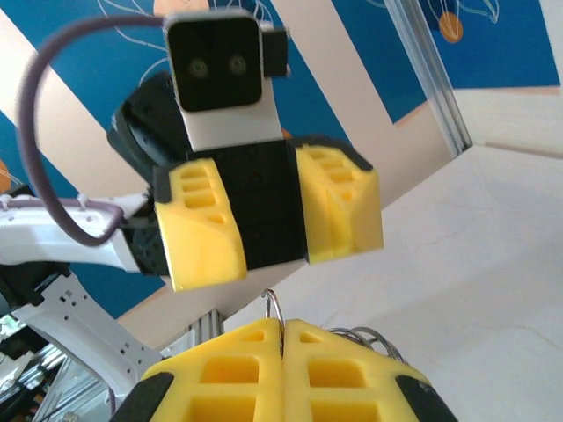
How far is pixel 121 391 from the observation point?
18.37 inches

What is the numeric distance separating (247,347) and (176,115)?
200 mm

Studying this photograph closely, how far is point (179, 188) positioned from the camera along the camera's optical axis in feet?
0.431

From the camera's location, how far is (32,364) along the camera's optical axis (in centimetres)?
116.8

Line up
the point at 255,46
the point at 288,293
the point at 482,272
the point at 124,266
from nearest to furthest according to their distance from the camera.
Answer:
the point at 255,46 < the point at 124,266 < the point at 482,272 < the point at 288,293

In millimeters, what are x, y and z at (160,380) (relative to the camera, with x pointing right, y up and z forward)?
(-21, -30, 61)

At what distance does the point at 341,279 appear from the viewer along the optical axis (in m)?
0.671

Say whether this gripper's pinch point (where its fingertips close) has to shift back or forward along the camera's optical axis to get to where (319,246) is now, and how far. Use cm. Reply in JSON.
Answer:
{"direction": "forward", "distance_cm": 5.9}

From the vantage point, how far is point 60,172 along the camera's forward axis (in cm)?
68.6

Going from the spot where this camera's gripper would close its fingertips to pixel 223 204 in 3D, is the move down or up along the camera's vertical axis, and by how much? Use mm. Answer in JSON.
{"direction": "up", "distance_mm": 36}

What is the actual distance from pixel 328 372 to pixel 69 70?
0.754 meters

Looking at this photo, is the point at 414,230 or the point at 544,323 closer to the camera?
the point at 544,323

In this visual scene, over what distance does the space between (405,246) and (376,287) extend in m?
0.102

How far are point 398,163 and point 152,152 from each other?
0.703m

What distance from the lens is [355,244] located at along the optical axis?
11.7 cm

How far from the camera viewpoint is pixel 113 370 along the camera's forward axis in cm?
45.7

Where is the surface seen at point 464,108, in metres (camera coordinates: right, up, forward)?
(0.415, 0.231, 0.772)

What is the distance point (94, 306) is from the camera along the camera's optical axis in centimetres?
45.8

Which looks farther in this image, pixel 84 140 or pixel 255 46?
pixel 84 140

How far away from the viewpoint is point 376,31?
0.733m

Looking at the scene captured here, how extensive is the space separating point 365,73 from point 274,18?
227mm

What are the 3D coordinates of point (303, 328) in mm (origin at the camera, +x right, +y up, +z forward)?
(6, -28, 83)

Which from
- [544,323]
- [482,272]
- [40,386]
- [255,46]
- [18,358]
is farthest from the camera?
[18,358]

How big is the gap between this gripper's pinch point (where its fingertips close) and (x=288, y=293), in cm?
65.1

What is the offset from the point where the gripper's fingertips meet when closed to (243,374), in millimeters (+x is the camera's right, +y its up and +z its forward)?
(-9, -1, -21)

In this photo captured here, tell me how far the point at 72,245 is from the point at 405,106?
0.733m
